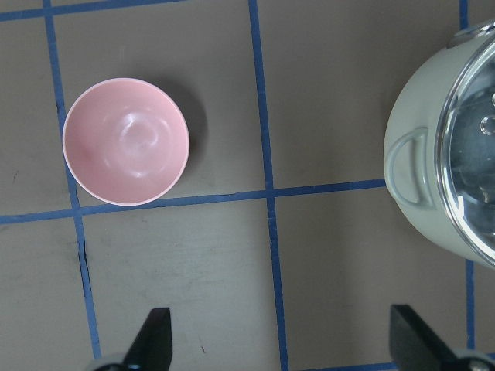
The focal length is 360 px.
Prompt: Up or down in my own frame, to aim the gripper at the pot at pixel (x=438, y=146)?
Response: up

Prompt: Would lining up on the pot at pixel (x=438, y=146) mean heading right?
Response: Yes

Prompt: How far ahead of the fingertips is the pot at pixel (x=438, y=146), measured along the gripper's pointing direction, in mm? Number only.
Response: 143

